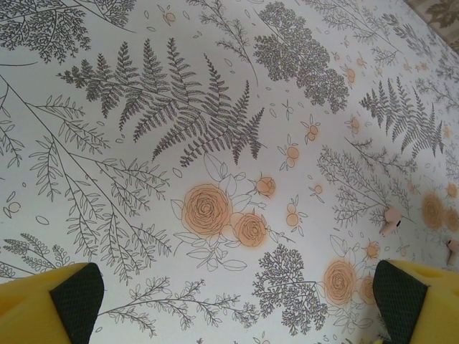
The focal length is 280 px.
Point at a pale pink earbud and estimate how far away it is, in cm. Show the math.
Pixel: (392, 216)
Opposite edges: (388, 233), (395, 208)
Apparent size = sqrt((395 - 388)^2 + (233 - 208)^2) = 26 px
True size: about 2.8 cm
Depth = focal length * true size / apparent size = 280 * 2.8 / 26 = 30.2 cm
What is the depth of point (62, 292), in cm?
7.6
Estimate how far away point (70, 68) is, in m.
0.190
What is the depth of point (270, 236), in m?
0.236
